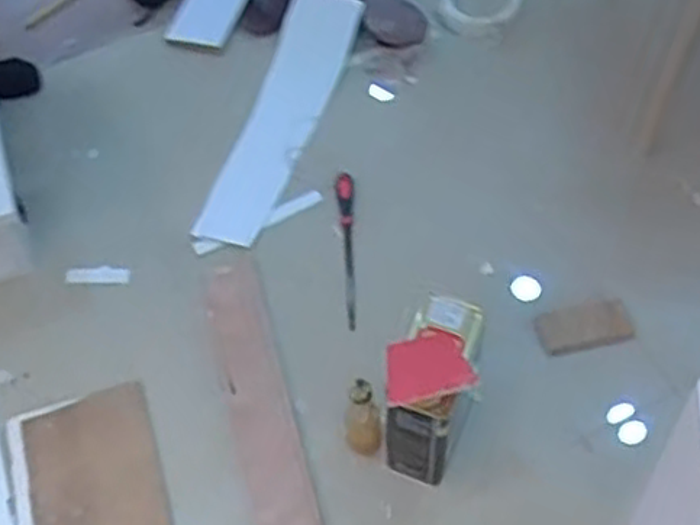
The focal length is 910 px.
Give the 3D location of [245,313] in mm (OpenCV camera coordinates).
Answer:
(-172, 85, 1501)

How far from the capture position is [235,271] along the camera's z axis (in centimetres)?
153.0

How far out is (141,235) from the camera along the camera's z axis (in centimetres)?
155.5

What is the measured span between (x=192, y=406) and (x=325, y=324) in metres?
0.260

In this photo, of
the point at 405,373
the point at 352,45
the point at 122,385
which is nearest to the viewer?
the point at 405,373

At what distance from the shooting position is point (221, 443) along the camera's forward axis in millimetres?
1350

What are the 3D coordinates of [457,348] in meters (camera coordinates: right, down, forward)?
(0.138, 0.111, 1.174)

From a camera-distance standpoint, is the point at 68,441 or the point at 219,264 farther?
the point at 219,264

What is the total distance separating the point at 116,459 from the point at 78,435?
2.75 inches

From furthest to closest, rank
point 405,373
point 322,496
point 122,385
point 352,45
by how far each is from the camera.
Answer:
point 352,45 > point 122,385 > point 322,496 > point 405,373

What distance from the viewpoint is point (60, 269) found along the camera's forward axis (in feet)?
5.062

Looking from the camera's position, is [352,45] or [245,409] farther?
[352,45]

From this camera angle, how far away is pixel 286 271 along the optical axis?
154.0cm

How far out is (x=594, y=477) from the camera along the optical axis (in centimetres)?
135.5

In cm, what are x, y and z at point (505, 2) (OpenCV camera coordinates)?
(32.1, -53.9, 188.2)

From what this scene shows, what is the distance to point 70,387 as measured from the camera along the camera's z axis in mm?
1452

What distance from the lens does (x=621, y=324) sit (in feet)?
4.775

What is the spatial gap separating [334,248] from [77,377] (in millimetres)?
469

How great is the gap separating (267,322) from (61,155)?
1.588ft

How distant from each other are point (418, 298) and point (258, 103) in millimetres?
586

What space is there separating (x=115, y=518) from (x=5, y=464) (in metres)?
0.192

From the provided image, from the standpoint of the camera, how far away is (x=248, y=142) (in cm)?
181.5

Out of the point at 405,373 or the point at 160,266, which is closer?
the point at 405,373
